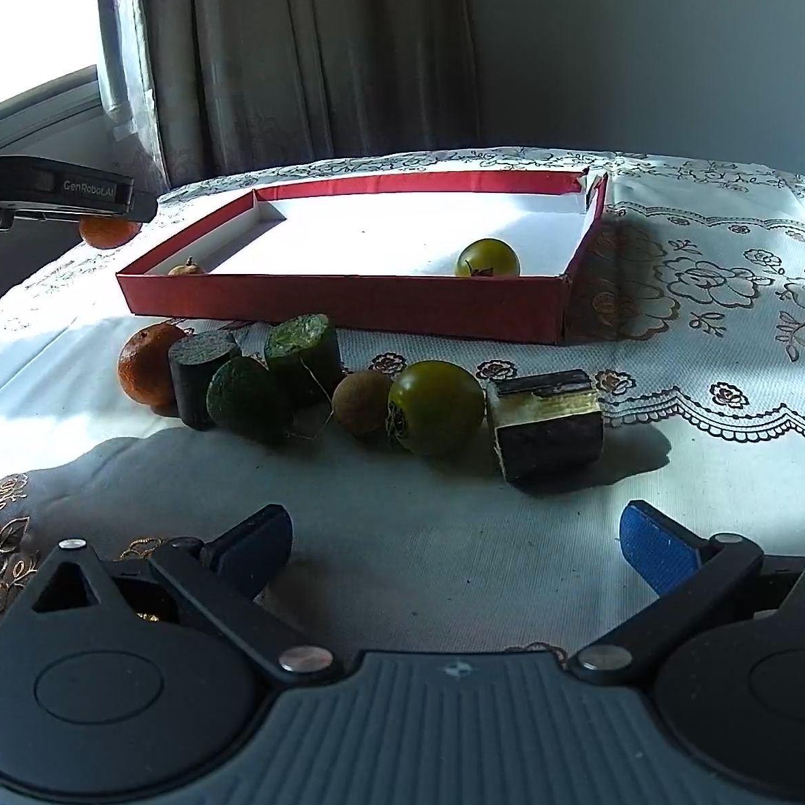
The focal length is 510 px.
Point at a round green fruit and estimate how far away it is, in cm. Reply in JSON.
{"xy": [436, 402], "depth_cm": 17.3}
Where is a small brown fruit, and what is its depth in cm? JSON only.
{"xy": [360, 399], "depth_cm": 18.9}
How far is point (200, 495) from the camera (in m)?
0.179
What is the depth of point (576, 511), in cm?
16.0
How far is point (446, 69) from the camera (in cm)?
114.7
